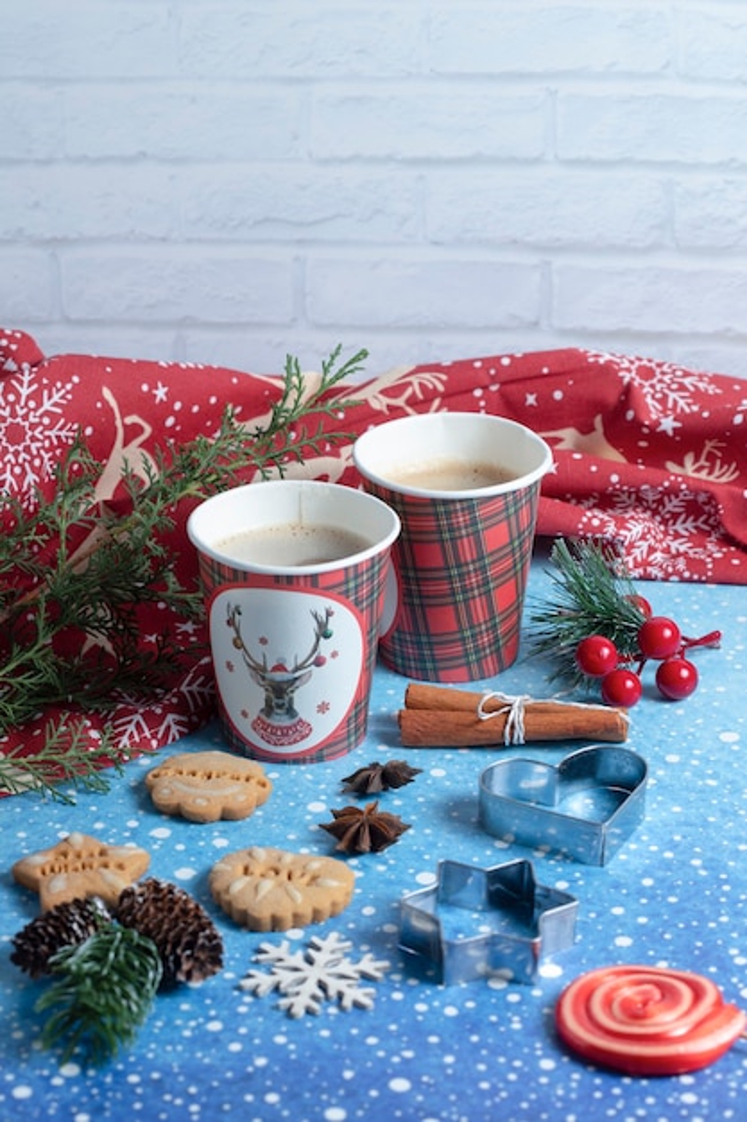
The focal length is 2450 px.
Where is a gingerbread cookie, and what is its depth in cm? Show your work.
Position in the image: (280, 888)
Edges: (210, 886), (352, 889)
Span in pixels = sqrt((352 - 210)^2 + (889 - 886)^2) = 142 px
True span: about 4.8 cm
Depth = focal length * true span / span in pixels = 2450 * 4.8 / 142 = 82.8 cm
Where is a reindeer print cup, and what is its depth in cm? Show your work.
Position in the image: (294, 613)
Edges: (294, 481), (294, 760)
Span in pixels = 760 - 481 = 279 px
True span: about 10.5 cm
Depth = focal length * true span / span in pixels = 2450 * 10.5 / 279 = 92.2 cm
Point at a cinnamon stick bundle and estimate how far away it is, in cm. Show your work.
Position in the image: (482, 732)
Edges: (398, 716), (627, 724)
Span in pixels = sqrt((627 - 398)^2 + (724 - 716)^2) = 229 px
True span: about 8.8 cm
Depth = focal length * true span / span in pixels = 2450 * 8.8 / 229 = 94.1 cm
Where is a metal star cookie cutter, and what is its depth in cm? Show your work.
Position in the image: (486, 922)
Edges: (400, 925), (575, 916)
Span in pixels = sqrt((575 - 400)^2 + (925 - 916)^2) = 175 px
True span: about 6.0 cm
Depth = focal length * true span / span in pixels = 2450 * 6.0 / 175 = 84.0 cm
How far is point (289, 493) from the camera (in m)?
0.97
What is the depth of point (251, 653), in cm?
91.0
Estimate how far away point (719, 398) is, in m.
1.14
